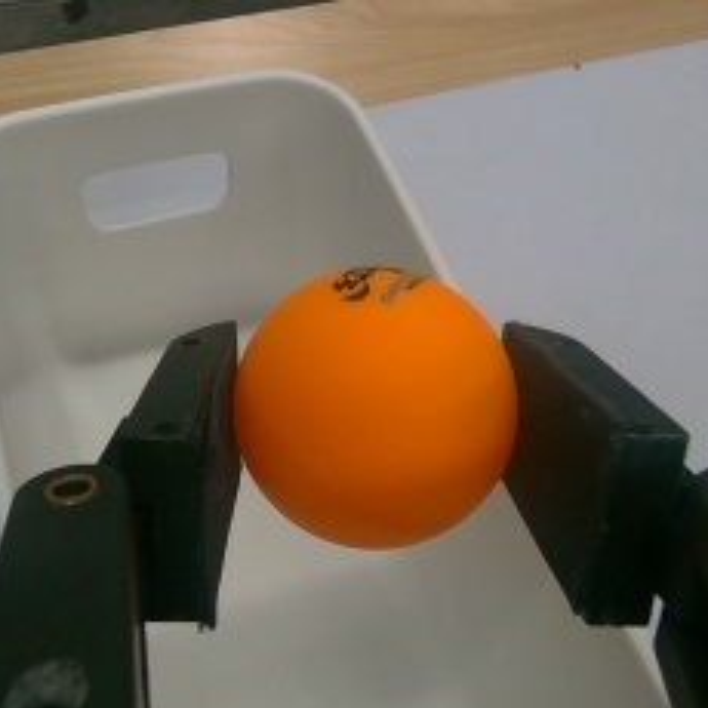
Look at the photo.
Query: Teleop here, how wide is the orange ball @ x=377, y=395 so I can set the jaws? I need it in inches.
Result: about 1.6 in
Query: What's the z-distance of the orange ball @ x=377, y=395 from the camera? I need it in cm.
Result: about 8.6 cm
